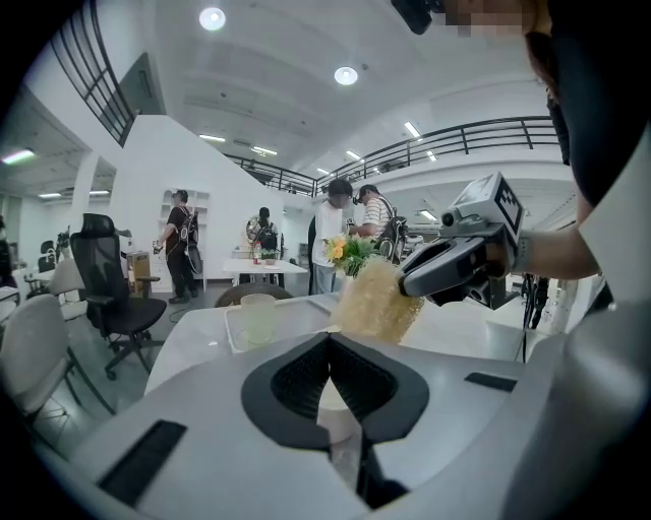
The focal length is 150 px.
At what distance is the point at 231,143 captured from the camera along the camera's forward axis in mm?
5509

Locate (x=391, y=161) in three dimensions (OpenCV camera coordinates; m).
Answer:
(1.867, -2.842, 3.883)

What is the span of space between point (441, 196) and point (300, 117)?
5424 mm

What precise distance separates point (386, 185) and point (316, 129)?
157.02 inches

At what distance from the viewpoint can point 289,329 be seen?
0.401 meters

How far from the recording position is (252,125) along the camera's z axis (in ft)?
15.284

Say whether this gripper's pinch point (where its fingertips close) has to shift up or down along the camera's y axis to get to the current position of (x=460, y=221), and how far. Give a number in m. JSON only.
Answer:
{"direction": "up", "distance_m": 0.100}

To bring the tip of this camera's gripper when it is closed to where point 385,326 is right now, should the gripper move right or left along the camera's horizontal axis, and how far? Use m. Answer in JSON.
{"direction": "right", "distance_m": 0.051}

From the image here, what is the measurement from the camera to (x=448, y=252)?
13.9 centimetres

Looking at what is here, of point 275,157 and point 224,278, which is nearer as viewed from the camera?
point 224,278

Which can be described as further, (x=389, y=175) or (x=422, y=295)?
(x=389, y=175)

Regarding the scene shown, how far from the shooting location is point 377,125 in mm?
4401

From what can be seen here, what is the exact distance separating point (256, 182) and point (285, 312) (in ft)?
12.357

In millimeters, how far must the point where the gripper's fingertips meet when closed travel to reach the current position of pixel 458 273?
126

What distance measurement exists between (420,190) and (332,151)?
4868 millimetres

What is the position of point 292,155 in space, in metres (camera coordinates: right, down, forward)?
(-1.692, -5.032, 6.595)

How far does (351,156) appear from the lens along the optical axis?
6.363 meters

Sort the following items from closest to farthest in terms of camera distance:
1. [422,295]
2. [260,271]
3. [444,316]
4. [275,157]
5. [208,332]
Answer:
[422,295]
[208,332]
[444,316]
[260,271]
[275,157]

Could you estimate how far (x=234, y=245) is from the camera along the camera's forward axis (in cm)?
302.8

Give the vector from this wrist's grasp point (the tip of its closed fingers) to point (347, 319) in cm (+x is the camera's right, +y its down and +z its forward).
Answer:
(1.3, 0.9, 4.2)

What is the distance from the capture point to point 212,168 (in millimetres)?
2451

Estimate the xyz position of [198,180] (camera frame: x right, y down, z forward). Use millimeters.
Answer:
(-2503, -1538, 2294)

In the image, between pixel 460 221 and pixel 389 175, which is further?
pixel 389 175

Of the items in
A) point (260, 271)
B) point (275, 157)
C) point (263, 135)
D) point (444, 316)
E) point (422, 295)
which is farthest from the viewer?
point (275, 157)

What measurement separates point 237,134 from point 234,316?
318.67 inches

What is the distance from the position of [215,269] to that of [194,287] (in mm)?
725

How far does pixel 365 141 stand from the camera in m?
5.332
